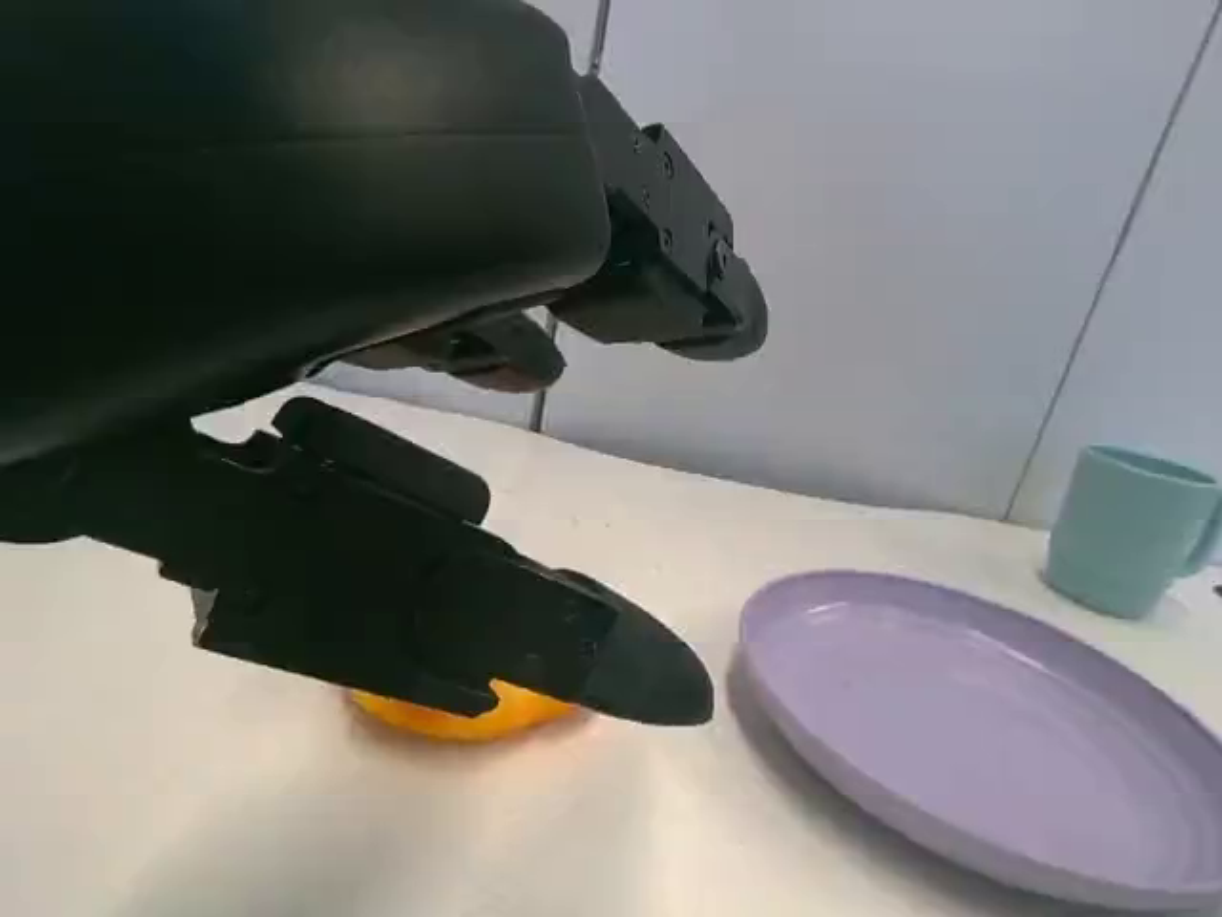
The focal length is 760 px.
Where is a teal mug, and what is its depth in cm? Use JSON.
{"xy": [1131, 526], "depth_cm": 45.4}
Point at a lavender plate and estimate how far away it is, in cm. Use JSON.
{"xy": [955, 736], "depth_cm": 30.8}
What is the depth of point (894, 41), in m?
0.471
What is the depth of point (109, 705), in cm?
24.0
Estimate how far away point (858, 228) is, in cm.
51.9
